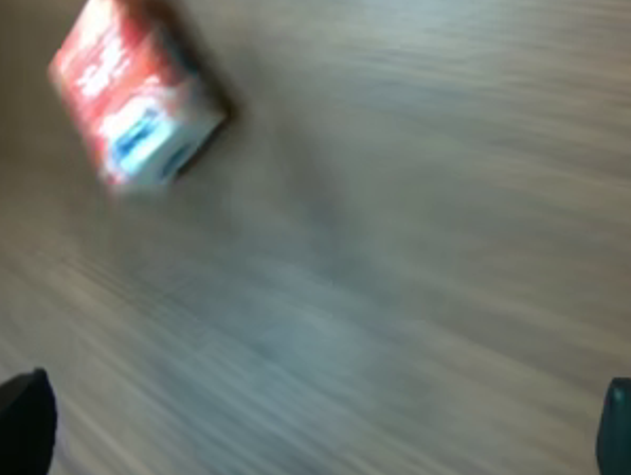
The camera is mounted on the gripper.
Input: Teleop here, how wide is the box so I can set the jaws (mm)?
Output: 56
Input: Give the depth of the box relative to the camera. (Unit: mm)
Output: 266
